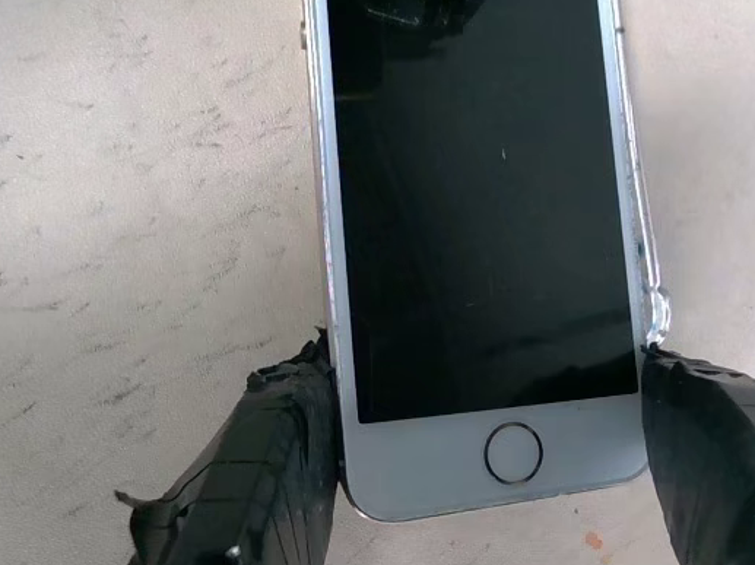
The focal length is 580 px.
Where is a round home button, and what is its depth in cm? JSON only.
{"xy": [513, 447], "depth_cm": 9.6}
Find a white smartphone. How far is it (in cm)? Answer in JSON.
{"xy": [492, 282], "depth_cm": 9.7}
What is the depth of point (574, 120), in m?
0.104
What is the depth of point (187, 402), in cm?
10.2
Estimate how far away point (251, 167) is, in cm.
10.4
